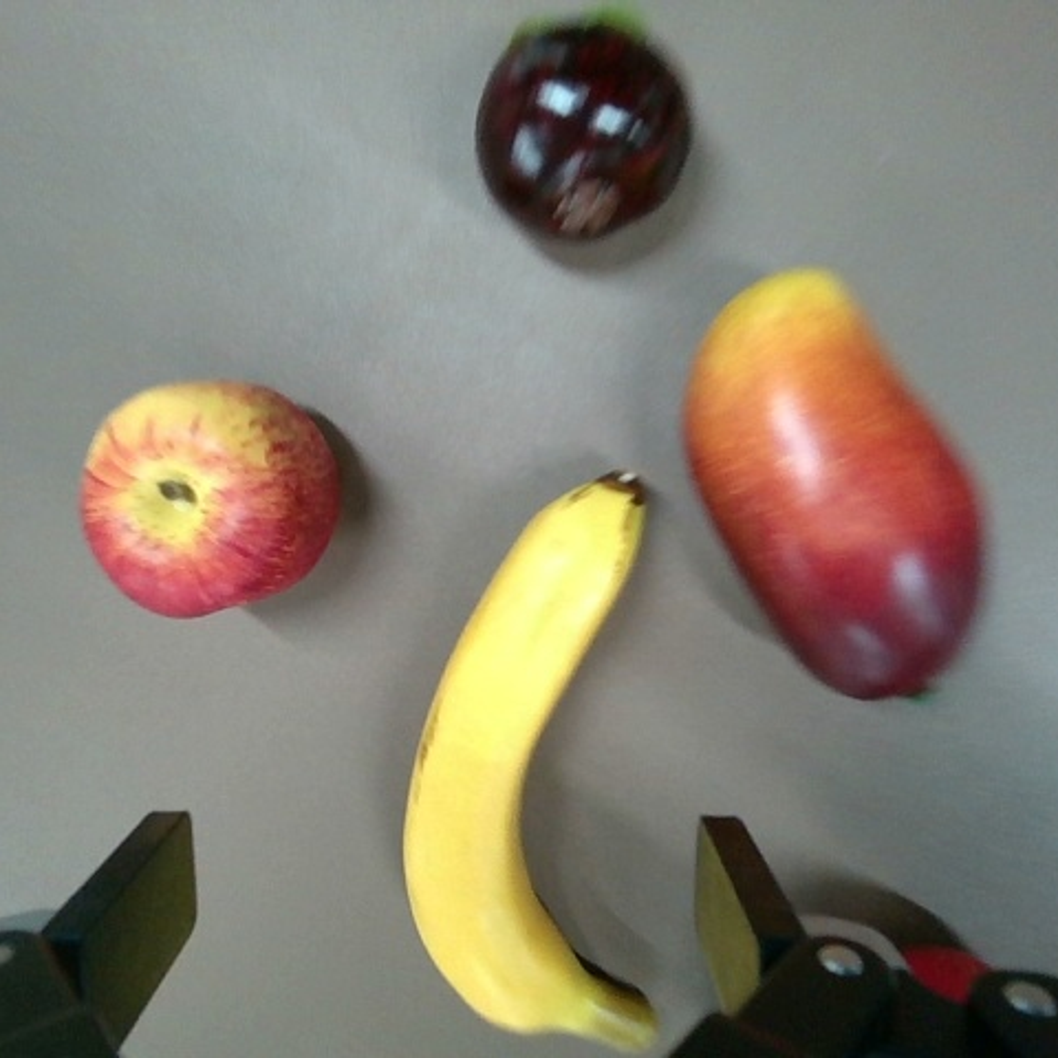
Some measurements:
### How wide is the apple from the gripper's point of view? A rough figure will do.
Approximately 3 in.

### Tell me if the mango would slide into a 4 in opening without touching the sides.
Yes.

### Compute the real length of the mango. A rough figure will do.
Approximately 4 in.

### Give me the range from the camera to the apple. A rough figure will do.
Approximately 10 in.

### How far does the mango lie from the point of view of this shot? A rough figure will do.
Approximately 9 in.

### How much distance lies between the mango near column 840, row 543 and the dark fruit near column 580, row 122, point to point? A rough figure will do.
Approximately 5 in.

